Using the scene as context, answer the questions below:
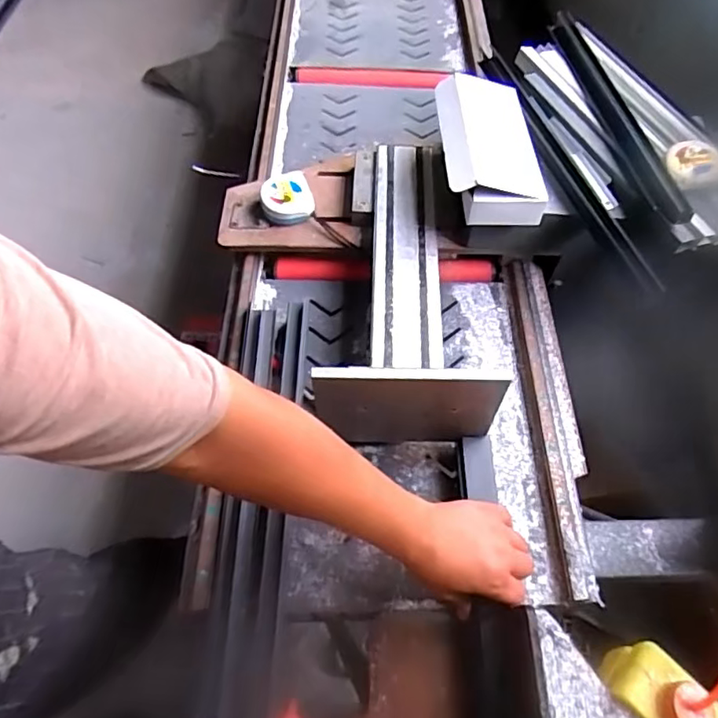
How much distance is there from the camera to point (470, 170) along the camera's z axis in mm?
656

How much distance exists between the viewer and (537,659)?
0.47 m

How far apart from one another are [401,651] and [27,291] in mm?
450

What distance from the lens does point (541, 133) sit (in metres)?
0.75

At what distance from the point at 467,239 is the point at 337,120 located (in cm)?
38.0

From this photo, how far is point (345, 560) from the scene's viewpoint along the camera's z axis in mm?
596

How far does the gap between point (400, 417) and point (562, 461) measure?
0.20 m

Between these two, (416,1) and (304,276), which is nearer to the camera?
(304,276)

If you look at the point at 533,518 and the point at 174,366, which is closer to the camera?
the point at 174,366

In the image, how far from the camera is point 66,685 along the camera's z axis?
2.025 feet

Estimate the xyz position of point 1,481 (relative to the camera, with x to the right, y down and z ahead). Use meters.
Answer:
(-0.697, 0.236, 1.207)

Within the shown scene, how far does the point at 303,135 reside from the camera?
93.8cm

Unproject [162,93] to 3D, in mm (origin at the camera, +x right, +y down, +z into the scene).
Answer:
(-717, -978, 2084)

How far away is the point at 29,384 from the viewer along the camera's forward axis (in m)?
0.26

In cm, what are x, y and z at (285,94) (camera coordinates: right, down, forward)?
(-12.9, -46.9, 98.9)

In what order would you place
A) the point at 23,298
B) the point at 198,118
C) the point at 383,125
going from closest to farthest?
the point at 23,298 → the point at 383,125 → the point at 198,118

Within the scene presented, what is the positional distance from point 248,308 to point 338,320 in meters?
0.11

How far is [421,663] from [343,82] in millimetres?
912

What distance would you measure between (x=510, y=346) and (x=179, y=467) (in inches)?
18.34

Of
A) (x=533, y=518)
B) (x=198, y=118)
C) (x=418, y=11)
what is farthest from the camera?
(x=198, y=118)

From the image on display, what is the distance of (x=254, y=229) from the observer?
75.1 centimetres

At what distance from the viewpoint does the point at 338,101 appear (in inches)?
38.54
